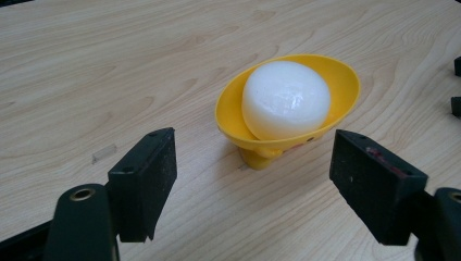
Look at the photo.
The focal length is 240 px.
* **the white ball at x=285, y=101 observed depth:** 16.4 centimetres
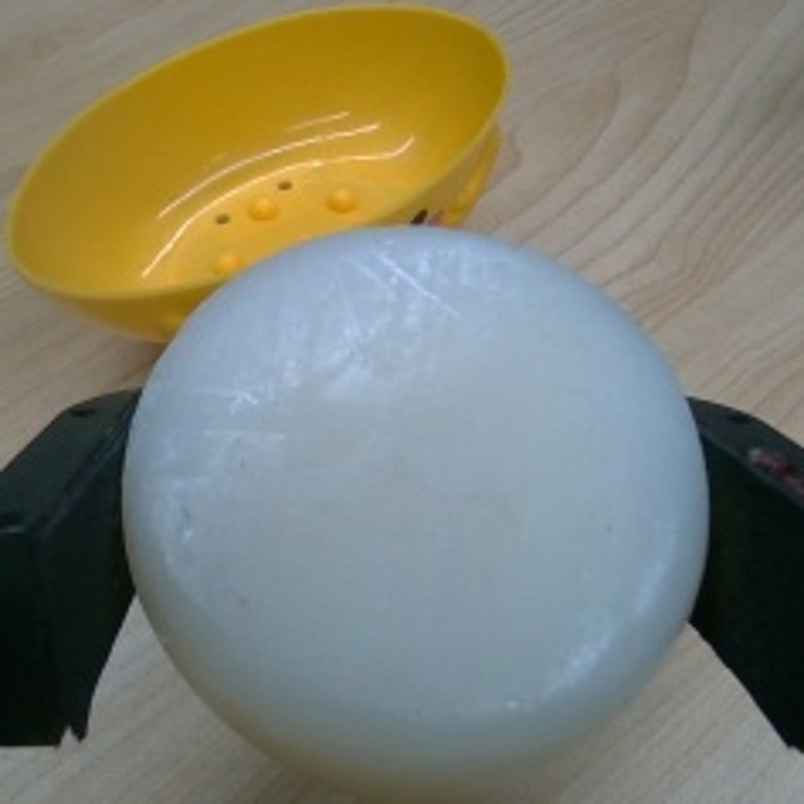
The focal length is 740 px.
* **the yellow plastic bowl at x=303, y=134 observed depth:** 20.2 centimetres
